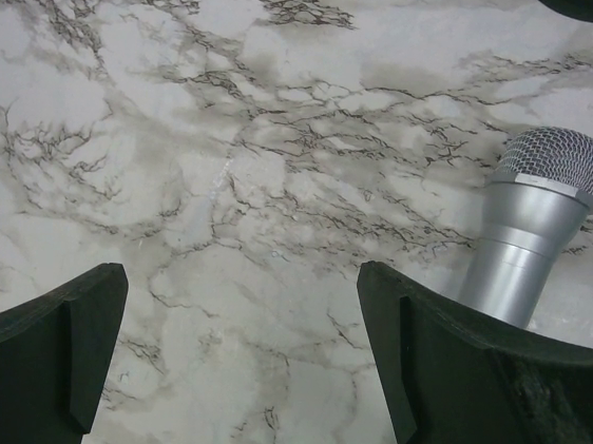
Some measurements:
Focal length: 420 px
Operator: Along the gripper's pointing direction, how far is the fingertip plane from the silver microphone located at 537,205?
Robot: 46 mm from the fingertips.
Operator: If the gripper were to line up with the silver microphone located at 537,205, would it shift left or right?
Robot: Looks like right.
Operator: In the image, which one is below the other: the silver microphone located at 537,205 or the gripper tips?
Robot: In the image, the gripper tips are below the silver microphone located at 537,205.
